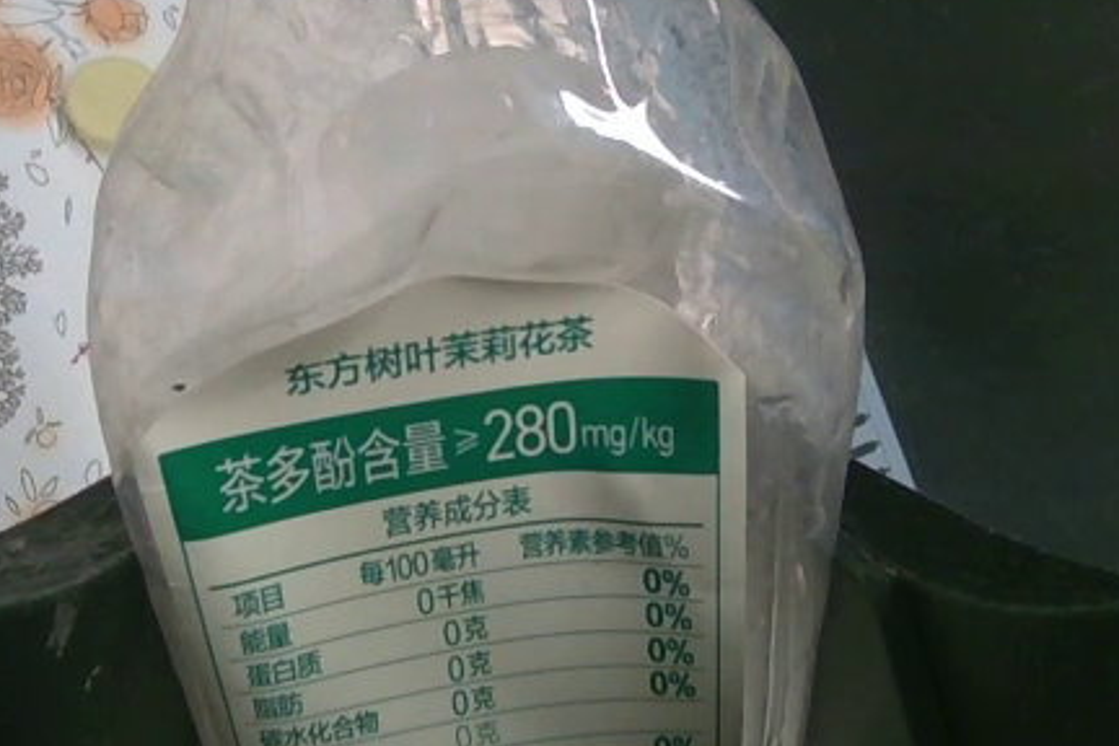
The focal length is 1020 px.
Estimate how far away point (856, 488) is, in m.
0.095
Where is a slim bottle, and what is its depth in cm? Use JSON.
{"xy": [480, 283], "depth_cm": 7.1}
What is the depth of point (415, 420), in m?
0.071
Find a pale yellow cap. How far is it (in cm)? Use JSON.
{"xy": [102, 94], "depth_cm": 32.9}
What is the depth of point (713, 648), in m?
0.078
